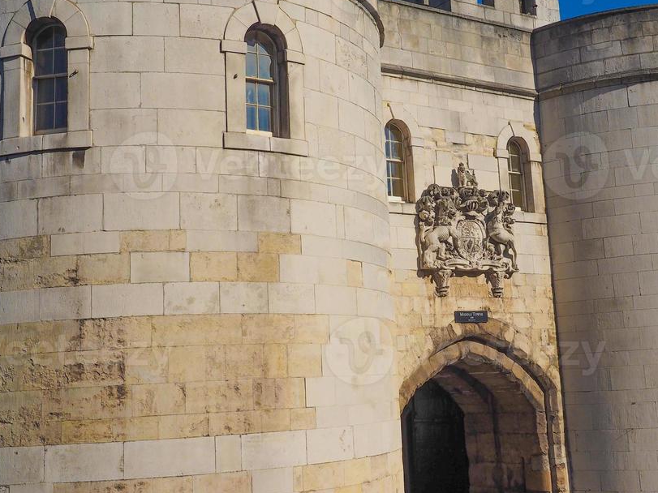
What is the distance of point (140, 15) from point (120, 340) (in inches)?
162

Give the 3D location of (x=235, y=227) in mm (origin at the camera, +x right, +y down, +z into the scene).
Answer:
(-1177, -243, 11723)

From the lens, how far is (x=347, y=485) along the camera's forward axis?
480 inches

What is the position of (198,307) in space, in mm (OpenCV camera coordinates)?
(-1591, 743, 11391)

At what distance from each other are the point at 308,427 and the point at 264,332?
1343 millimetres

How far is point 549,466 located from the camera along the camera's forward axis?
17866 millimetres

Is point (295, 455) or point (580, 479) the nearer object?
point (295, 455)

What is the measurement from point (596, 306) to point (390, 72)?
6.13 m

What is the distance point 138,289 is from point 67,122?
2340 millimetres

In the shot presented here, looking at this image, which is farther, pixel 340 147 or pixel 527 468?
pixel 527 468

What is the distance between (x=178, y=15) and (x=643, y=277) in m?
10.7

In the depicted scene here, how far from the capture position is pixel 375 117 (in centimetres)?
1407

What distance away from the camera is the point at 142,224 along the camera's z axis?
37.2 ft

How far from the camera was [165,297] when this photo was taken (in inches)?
444

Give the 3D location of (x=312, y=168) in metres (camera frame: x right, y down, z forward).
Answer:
(-0.22, -1.06, 12.50)

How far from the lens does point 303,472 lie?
11.7 meters

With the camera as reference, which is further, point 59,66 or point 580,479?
point 580,479

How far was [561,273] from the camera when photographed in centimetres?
1851

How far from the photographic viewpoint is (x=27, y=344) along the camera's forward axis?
11.2 m

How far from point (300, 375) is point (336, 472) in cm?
134

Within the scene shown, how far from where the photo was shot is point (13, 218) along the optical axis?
453 inches
